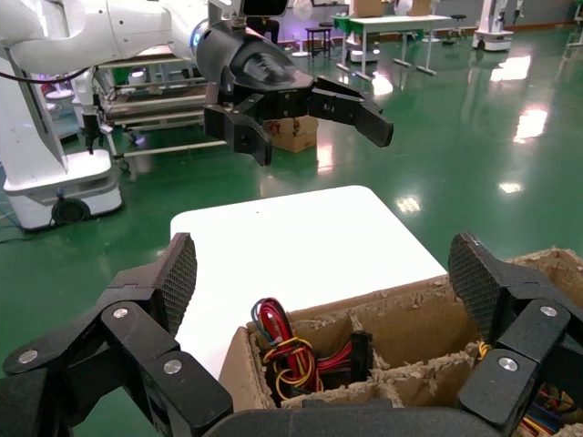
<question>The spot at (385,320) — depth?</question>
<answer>16.7 in.</answer>
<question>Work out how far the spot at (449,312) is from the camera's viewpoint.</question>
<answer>17.6 in.</answer>
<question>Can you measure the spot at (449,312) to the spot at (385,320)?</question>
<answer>3.2 in.</answer>
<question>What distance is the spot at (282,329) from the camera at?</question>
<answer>14.4 in.</answer>
